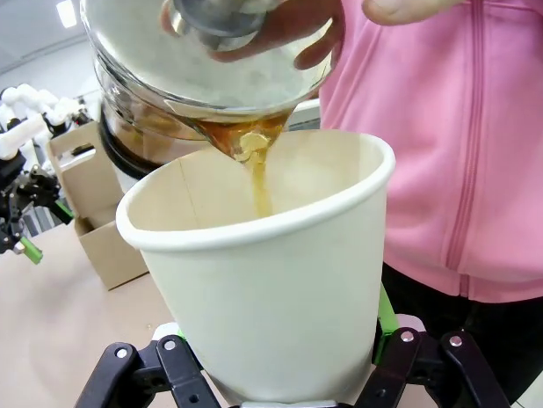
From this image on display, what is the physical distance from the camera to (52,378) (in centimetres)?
26.3

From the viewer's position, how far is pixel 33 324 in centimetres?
35.6

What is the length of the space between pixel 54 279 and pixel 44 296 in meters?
0.05

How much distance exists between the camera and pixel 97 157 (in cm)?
44.0

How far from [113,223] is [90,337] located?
153 millimetres

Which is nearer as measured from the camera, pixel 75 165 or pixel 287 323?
pixel 287 323

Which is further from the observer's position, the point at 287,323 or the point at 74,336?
the point at 74,336

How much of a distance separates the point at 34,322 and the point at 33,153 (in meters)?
1.81

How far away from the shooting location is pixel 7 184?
0.31m

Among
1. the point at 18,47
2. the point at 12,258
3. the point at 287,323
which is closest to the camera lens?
the point at 287,323

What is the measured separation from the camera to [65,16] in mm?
3187

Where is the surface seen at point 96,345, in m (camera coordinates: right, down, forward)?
(-0.207, 0.166, 0.313)

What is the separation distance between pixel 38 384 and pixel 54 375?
0.089 feet

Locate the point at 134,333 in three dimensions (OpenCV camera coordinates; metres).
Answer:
(-0.158, 0.150, 0.327)

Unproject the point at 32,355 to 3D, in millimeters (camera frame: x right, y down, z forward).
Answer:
(-310, 194, 295)

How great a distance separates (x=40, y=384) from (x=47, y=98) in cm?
231.7

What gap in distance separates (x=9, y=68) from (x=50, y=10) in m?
2.27

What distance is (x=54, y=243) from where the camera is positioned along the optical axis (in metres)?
0.61

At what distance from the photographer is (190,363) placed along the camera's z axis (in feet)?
0.29

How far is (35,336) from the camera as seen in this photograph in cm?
33.1

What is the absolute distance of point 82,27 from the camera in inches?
166.92

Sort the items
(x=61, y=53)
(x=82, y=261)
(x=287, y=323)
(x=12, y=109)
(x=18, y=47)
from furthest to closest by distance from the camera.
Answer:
1. (x=61, y=53)
2. (x=18, y=47)
3. (x=12, y=109)
4. (x=82, y=261)
5. (x=287, y=323)

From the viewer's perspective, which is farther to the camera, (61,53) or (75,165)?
(61,53)
